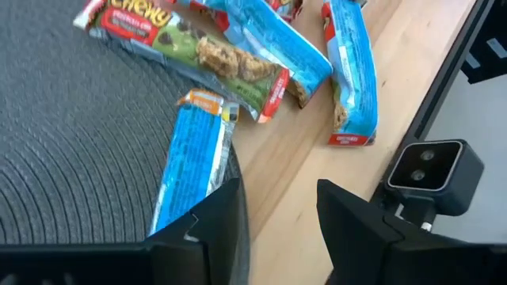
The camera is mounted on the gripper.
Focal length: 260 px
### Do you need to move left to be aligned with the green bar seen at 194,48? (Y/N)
Y

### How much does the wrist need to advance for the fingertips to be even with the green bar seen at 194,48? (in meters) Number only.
0.059

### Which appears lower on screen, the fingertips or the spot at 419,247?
the spot at 419,247

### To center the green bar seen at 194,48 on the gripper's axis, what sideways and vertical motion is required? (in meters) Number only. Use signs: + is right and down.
(-0.045, -0.057)

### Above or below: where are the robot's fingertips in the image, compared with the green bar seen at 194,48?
below

